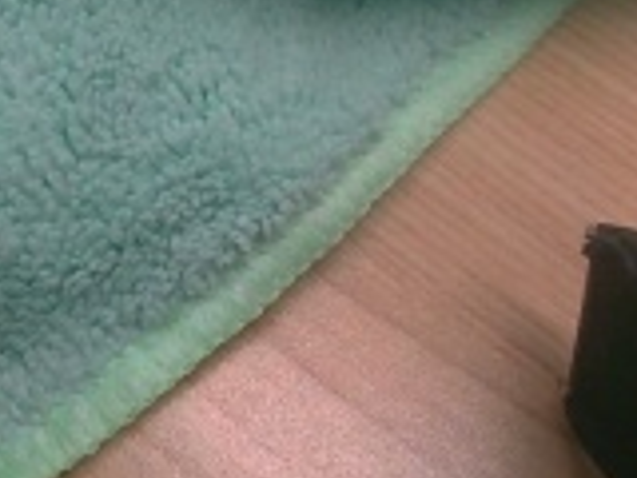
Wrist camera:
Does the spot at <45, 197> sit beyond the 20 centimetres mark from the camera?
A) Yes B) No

B) No

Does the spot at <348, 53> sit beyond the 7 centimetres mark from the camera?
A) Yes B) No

A) Yes

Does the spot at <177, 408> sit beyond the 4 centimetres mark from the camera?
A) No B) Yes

B) Yes

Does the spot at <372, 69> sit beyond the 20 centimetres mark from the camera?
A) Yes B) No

B) No

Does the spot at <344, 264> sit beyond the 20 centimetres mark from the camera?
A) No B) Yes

A) No

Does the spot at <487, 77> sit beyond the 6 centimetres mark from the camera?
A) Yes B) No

A) Yes

